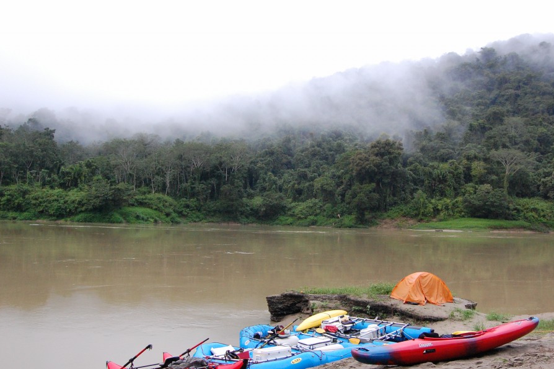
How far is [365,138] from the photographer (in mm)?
76334

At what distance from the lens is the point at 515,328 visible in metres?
5.26

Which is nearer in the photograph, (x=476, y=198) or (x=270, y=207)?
(x=476, y=198)

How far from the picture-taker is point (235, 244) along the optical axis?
25790 mm

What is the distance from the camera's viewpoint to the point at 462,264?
1820cm

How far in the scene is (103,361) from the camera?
737 cm

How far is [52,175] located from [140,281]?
42.1 meters

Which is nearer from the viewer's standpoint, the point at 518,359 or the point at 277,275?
the point at 518,359

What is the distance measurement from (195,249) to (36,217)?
97.8ft

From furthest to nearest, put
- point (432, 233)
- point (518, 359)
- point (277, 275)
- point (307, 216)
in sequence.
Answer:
point (307, 216) → point (432, 233) → point (277, 275) → point (518, 359)

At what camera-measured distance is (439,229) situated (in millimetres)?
41396

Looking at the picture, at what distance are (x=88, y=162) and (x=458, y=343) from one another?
5074 cm

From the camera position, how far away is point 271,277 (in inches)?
582

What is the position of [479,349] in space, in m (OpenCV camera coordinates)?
(2.48, 2.01, 5.15)

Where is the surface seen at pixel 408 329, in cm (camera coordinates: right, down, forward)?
(229, 252, 737)

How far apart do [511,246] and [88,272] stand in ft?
78.0

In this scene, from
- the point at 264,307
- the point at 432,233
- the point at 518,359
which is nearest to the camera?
the point at 518,359

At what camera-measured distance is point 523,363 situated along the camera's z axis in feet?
15.3

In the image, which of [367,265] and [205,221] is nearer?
[367,265]

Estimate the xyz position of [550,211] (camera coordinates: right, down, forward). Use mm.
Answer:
(26508, 2644, 40704)

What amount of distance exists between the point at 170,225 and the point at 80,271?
2976 centimetres

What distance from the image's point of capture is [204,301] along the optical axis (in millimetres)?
11427

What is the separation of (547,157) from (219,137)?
51.8m
